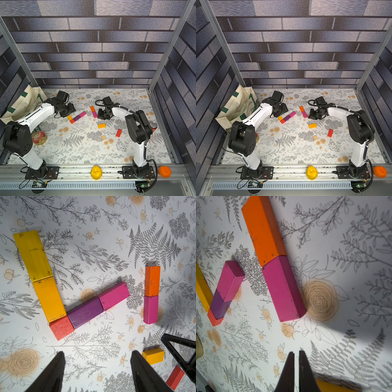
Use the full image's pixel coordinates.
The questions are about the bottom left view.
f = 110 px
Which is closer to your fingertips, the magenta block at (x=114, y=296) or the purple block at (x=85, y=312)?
The purple block is nearer.
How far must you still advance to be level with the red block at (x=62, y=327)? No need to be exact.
It's 72 millimetres.
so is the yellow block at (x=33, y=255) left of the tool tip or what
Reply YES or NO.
YES
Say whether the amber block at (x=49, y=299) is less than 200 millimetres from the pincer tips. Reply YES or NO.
YES
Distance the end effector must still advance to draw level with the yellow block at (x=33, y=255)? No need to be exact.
About 91 millimetres along the axis.
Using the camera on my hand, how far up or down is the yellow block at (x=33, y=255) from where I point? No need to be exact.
A correction of 64 millimetres up.
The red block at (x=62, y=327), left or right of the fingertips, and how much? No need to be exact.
56 millimetres to the left to line up with the red block at (x=62, y=327).
